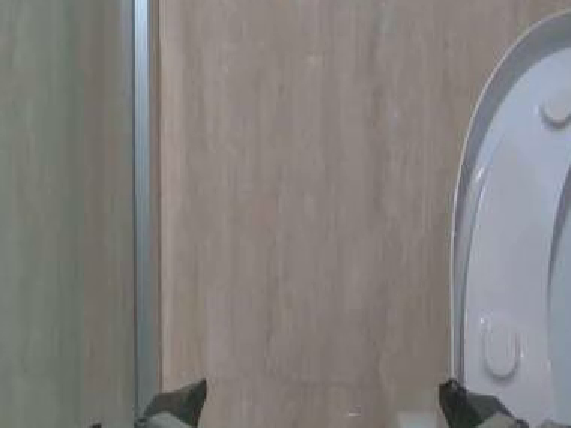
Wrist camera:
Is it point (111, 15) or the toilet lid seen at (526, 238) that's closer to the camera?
the toilet lid seen at (526, 238)
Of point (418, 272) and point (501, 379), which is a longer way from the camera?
point (418, 272)
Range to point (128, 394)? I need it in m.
approx. 0.704 metres
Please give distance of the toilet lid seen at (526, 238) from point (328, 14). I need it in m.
approx. 0.435 metres
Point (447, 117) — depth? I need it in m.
approx. 0.769 metres
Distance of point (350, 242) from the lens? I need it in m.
approx. 0.758 metres
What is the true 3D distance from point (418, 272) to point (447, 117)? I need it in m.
approx. 0.189 metres
